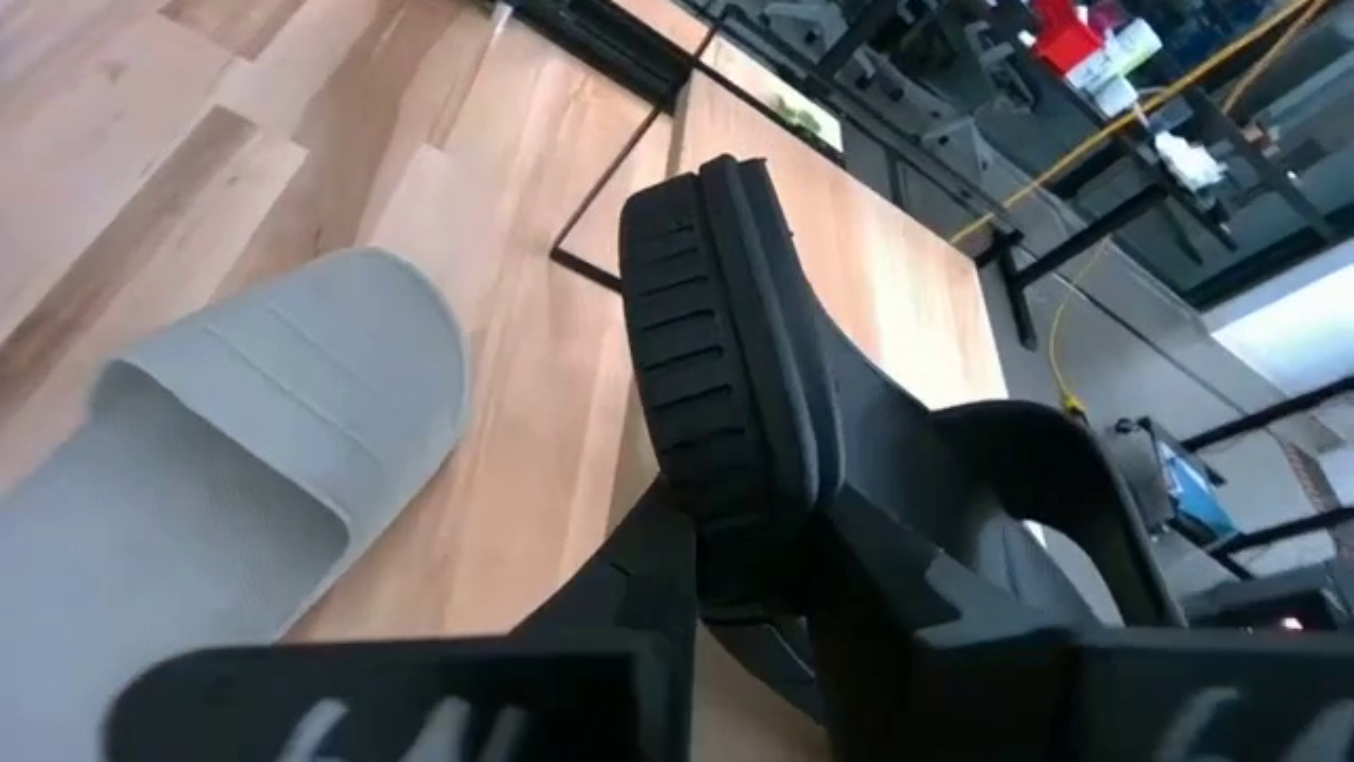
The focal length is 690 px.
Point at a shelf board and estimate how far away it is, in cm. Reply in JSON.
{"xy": [847, 278], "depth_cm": 29.9}
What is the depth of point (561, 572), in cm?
32.0
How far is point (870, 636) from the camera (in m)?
0.067
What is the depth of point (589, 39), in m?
0.532
